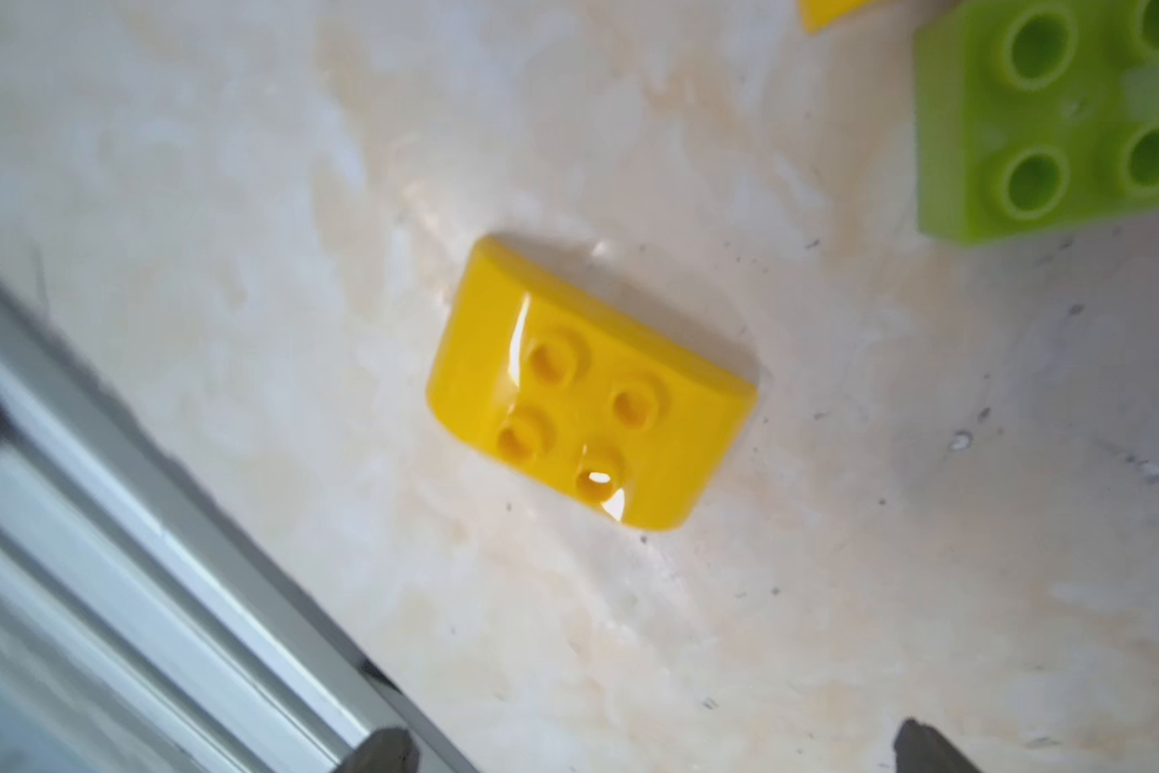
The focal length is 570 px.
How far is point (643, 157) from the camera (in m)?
0.105
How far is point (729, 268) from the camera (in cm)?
11.2
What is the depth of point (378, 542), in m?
0.144
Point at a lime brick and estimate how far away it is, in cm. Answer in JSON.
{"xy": [1057, 67], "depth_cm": 7.8}
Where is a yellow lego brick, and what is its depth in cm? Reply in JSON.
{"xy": [574, 394], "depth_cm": 10.4}
